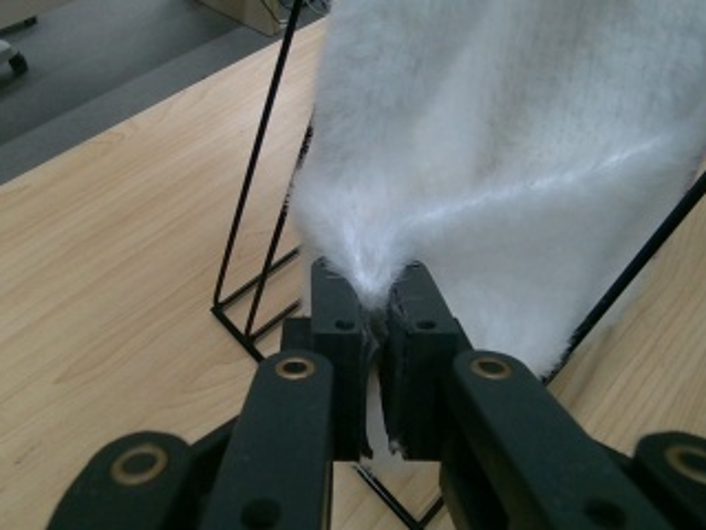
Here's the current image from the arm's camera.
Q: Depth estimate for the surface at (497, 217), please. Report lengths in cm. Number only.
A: 10.3
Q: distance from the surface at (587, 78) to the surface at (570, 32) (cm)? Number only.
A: 1.0
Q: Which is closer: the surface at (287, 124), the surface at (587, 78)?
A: surface at (587, 78)
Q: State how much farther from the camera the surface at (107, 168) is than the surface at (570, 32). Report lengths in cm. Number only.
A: 25.1
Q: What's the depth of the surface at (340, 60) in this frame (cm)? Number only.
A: 9.3
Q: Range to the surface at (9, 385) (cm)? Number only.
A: 24.8
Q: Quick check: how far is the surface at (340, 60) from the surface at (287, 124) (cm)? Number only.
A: 30.8
